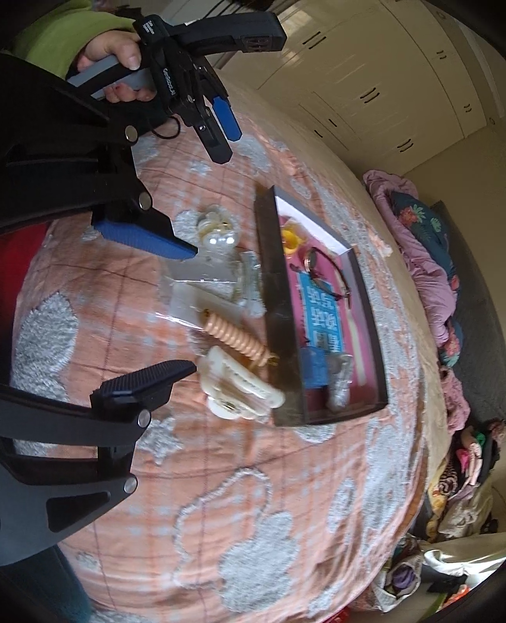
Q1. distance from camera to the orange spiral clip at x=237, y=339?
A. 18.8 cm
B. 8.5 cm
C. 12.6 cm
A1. A.

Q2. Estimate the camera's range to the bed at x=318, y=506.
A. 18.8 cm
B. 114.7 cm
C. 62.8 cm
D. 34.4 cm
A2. A.

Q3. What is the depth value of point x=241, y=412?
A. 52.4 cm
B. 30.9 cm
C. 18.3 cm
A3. C.

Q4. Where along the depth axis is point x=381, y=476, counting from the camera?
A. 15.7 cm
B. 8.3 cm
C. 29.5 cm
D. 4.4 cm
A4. C.

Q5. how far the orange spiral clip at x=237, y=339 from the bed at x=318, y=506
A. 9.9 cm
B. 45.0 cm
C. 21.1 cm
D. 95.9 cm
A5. C.

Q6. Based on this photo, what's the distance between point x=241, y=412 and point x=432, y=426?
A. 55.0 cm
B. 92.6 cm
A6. B.

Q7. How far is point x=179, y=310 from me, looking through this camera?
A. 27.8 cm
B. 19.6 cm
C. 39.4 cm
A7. B.

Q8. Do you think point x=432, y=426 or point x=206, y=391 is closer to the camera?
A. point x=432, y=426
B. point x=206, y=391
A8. B.

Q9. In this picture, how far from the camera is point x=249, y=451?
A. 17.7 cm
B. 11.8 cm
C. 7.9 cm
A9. A.

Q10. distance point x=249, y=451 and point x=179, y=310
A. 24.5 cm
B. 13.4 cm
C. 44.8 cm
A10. B.

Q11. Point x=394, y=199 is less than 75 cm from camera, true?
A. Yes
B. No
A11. B.

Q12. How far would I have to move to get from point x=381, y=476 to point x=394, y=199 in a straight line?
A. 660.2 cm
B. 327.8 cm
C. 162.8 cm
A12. C.

